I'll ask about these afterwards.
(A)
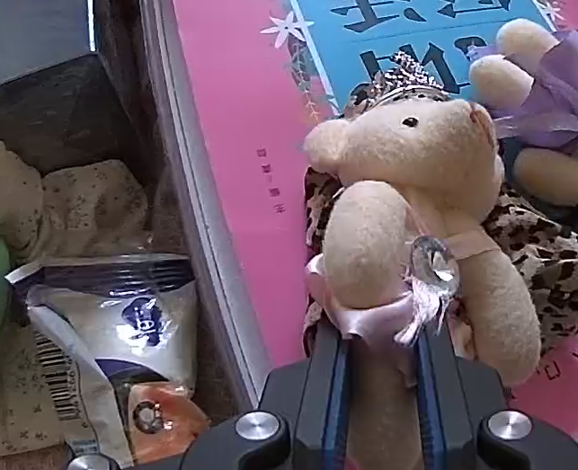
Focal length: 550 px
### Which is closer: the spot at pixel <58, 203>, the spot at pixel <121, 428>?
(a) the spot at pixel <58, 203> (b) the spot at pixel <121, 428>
b

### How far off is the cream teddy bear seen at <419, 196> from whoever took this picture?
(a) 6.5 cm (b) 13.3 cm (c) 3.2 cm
b

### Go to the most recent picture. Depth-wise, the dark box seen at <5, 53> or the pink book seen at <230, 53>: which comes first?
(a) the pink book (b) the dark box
b

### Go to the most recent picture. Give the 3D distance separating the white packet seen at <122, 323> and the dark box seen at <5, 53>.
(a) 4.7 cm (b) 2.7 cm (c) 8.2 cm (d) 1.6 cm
c

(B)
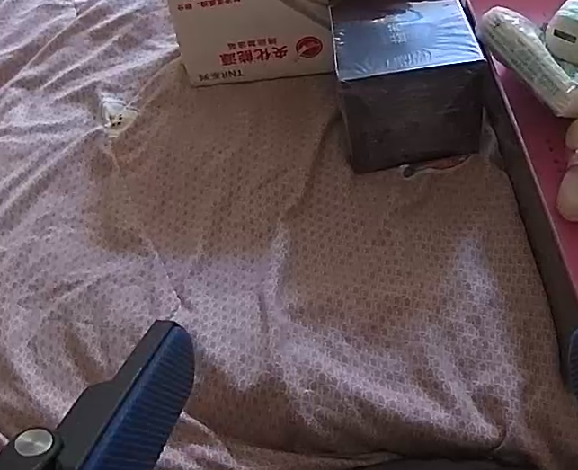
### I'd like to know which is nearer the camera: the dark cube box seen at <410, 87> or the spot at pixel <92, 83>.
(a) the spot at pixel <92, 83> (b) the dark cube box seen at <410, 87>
b

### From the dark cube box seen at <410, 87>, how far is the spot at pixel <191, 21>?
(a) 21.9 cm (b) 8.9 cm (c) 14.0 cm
c

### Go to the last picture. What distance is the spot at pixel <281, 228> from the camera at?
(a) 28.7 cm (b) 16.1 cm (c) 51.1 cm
a

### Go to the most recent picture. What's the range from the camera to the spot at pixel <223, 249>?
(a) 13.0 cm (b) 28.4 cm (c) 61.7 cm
b

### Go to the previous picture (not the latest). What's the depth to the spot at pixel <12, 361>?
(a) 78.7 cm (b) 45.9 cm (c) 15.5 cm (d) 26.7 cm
c

